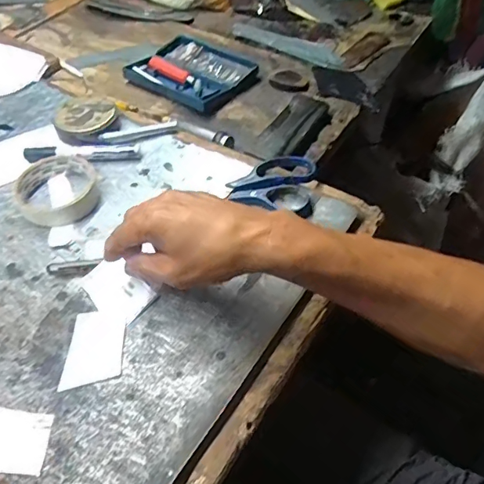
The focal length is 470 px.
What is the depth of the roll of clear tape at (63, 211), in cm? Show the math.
Edge pixels: (14, 192), (100, 192)
True span across the view ≈ 9.2 cm
Span in pixels = 100 − 14 = 86 px
Distance = focal length × true span / span in pixels = 470 × 9.2 / 86 = 50.3 cm
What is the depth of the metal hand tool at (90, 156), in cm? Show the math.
Edge pixels: (23, 154), (141, 153)
True span across the view ≈ 13.6 cm
Span in pixels = √((141 − 23)² + (154 − 153)²) = 118 px
Distance = focal length × true span / span in pixels = 470 × 13.6 / 118 = 54.2 cm
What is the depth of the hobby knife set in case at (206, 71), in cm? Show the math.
Edge pixels: (123, 74), (258, 66)
True span across the view ≈ 19.7 cm
Span in pixels = √((258 − 123)² + (74 − 66)²) = 135 px
Distance = focal length × true span / span in pixels = 470 × 19.7 / 135 = 68.6 cm
